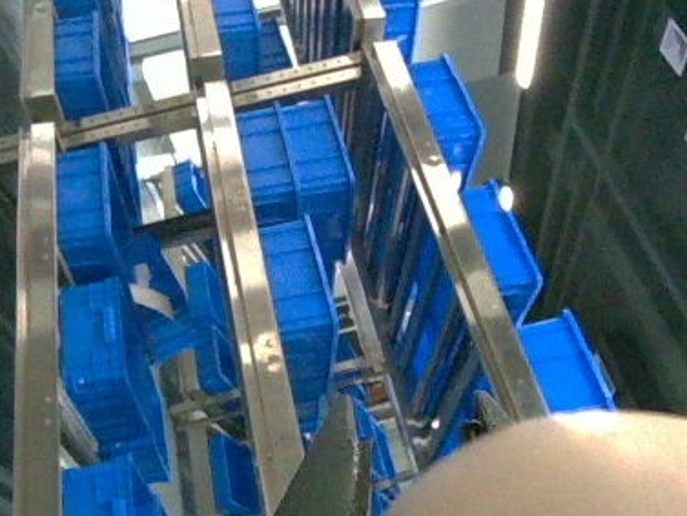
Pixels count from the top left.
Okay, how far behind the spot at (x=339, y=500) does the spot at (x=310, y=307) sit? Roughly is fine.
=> About 182 cm.
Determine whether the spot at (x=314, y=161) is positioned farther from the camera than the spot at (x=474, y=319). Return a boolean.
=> True
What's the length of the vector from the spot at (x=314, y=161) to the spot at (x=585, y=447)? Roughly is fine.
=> Looks like 212 cm.
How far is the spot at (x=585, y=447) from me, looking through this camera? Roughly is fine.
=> About 8 cm.
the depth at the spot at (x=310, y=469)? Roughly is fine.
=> Around 9 cm.
